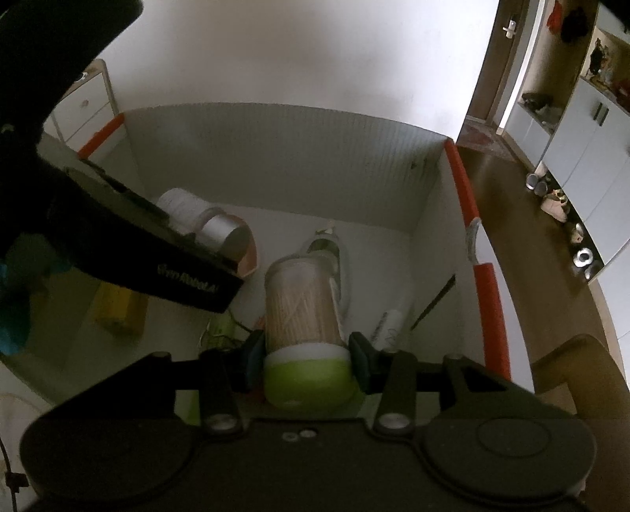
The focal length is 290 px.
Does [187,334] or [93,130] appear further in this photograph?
[93,130]

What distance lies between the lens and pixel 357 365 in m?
0.110

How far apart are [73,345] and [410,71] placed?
3.287ft

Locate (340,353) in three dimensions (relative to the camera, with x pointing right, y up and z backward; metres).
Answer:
(0.013, -0.034, -0.114)

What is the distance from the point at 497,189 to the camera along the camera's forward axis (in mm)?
1579

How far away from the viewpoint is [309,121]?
0.637ft

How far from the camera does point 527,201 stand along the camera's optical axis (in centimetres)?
154.7

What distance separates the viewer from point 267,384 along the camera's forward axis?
0.373 feet

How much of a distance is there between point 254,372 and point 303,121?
6.78 inches

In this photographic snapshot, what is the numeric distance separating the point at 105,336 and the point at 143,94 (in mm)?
1007

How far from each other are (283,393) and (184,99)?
104.7 centimetres

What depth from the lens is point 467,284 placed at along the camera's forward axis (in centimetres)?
13.3

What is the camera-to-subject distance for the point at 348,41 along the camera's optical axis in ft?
2.184

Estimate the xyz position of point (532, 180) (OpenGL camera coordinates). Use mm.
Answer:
(1642, 641, -1617)

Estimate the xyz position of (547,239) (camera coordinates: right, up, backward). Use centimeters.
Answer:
(147.2, 17.7, -135.5)

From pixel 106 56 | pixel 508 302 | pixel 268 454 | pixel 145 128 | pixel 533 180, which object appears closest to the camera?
pixel 268 454

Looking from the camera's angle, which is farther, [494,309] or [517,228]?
[517,228]

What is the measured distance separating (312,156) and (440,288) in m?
0.135

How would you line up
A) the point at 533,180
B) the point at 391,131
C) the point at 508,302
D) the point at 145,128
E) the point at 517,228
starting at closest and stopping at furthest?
the point at 391,131 → the point at 145,128 → the point at 508,302 → the point at 517,228 → the point at 533,180

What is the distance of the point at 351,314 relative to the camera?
0.213 meters

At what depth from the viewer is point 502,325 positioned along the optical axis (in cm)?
10.4

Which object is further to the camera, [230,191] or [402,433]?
[230,191]

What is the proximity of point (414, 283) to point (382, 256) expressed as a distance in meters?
0.036
